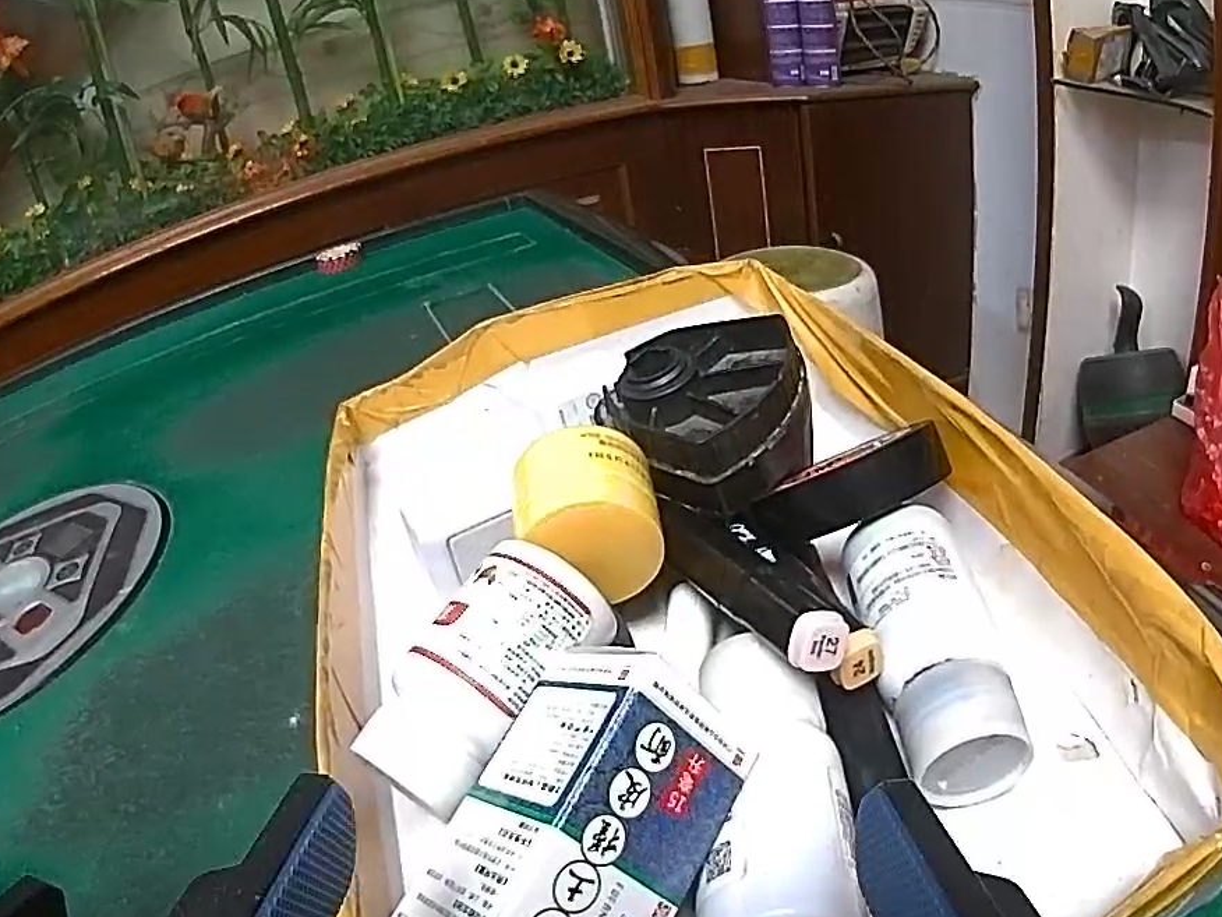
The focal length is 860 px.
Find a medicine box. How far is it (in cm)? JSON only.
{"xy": [572, 854], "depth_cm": 14.4}
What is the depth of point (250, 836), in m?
0.221
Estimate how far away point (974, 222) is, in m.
1.544
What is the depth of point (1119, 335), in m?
1.209
